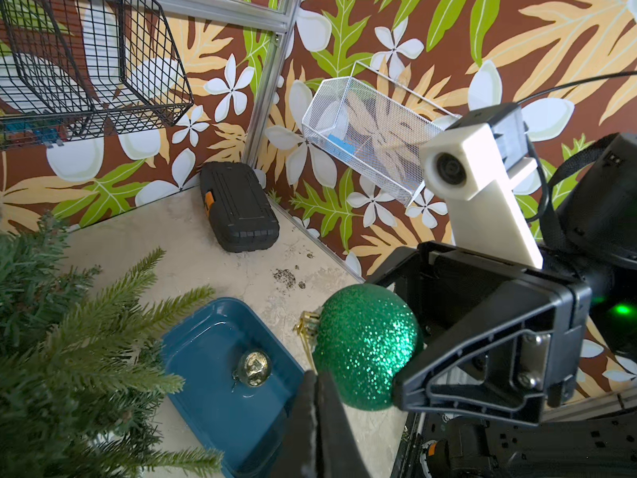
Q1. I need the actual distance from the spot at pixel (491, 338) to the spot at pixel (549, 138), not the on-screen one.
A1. 50.4cm

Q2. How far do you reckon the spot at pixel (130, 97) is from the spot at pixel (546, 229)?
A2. 59.5cm

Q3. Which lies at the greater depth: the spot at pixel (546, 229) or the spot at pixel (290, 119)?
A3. the spot at pixel (290, 119)

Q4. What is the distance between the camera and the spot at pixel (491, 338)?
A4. 12.0cm

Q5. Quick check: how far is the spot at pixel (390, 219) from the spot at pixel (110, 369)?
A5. 61.1cm

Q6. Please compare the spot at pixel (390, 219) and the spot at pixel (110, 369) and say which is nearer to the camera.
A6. the spot at pixel (110, 369)

